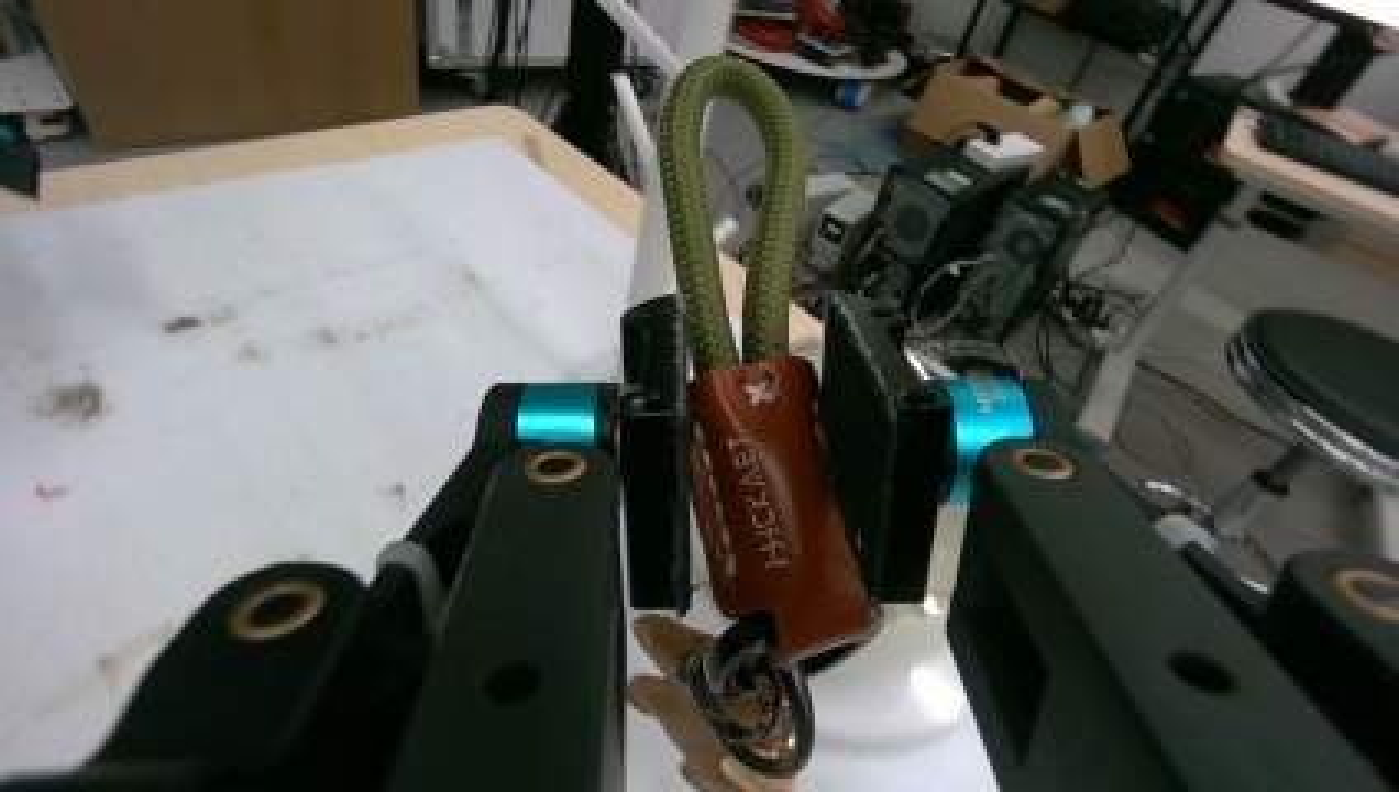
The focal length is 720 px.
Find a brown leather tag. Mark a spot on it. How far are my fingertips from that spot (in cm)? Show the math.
Where the fingertips would meet: pixel (755, 437), depth ≈ 11.2 cm
Brown leather tag: pixel (783, 572), depth ≈ 9.8 cm
Ahead = object depth − fingertip depth = 9.8 − 11.2 = -1.4 cm
Right of the fingertips ≈ 0.3 cm
Down from the fingertips ≈ 1.8 cm
Straight-line distance = √(ahead² + right² + down²) = √((-1.4)² + 0.3² + 1.8²) = 2.3 cm
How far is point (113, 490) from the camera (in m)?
0.306
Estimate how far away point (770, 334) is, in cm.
10.9
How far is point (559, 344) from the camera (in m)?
0.432
